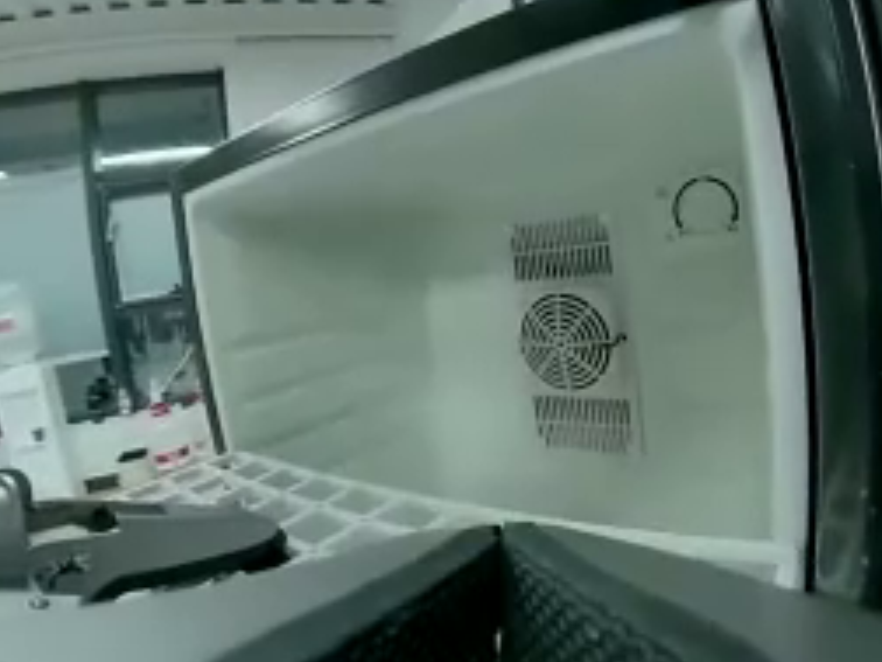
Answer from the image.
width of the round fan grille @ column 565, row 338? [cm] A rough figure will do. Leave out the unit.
9
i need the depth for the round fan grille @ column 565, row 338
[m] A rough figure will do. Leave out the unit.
0.45
